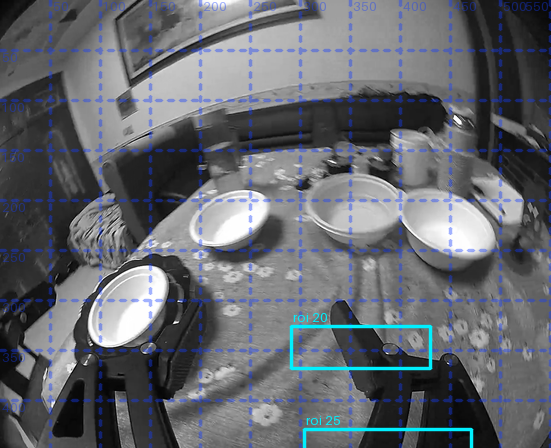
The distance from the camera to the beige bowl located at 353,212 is 14.2 inches.
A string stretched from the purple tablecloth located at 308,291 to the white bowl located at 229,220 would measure 8.2 inches.
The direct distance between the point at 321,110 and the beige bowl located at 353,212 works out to 49.5 inches.
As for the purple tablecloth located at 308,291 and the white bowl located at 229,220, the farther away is the white bowl.
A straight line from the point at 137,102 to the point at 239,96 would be 46.8 inches long.
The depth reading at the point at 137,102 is 70.8 inches.
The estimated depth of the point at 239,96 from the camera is 64.2 inches.
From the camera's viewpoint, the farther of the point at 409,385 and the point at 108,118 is the point at 108,118.
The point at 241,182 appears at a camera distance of 19.4 inches.
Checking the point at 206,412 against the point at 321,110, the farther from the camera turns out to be the point at 321,110.
